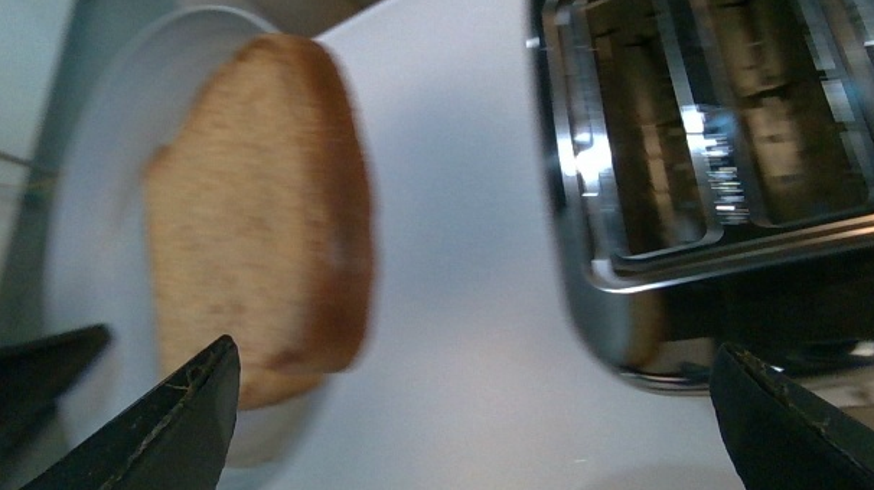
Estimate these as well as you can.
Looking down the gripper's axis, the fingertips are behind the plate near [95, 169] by 7.3 inches.
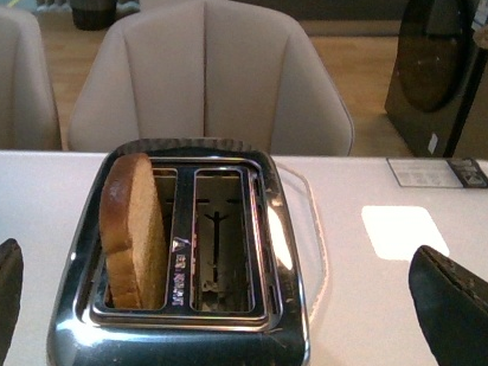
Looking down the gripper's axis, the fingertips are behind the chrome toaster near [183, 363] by 3.4 inches.
